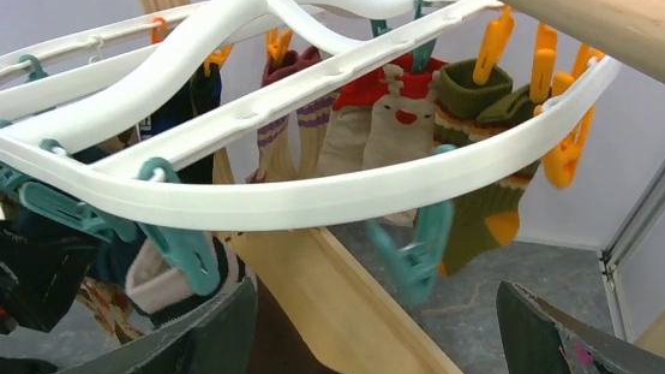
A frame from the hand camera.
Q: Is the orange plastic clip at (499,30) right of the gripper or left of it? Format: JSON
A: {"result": "right"}
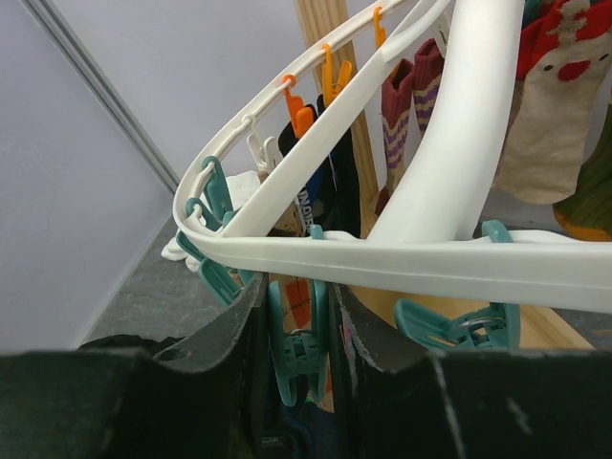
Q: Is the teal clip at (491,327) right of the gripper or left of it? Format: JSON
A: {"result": "right"}
